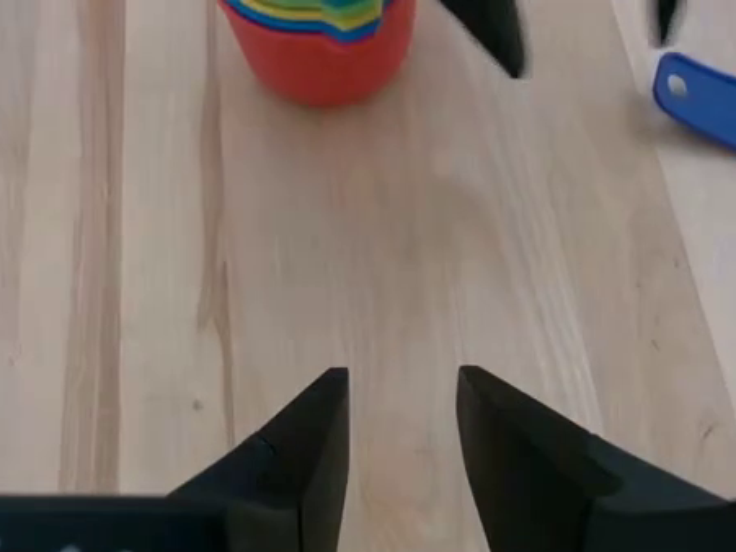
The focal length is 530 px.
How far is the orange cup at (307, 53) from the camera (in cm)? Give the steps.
Real size ~ 6.8 cm
Edges: (243, 53), (405, 53)
Size in the image = 405 - 243 = 162 px
Distance from the camera = focal length * real size / size in the image = 530 * 6.8 / 162 = 22.2 cm
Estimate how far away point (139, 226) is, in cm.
23.2
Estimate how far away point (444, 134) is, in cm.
23.0
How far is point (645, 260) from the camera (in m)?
0.21
